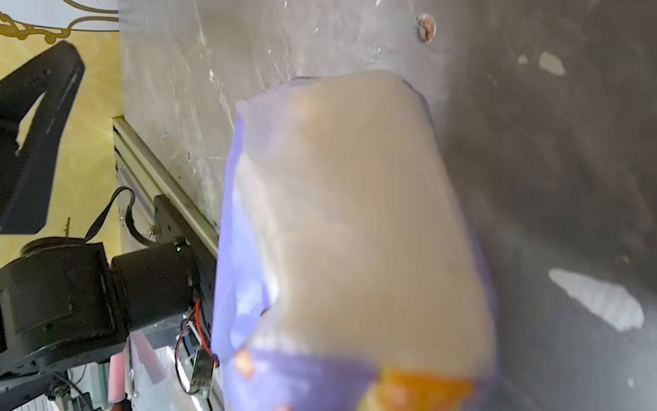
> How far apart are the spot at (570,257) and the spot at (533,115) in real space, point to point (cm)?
Looks like 4.3 centimetres.
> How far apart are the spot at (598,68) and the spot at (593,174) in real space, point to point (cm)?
Looks like 2.8 centimetres.
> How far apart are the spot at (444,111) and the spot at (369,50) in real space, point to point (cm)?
Looks like 4.8 centimetres.
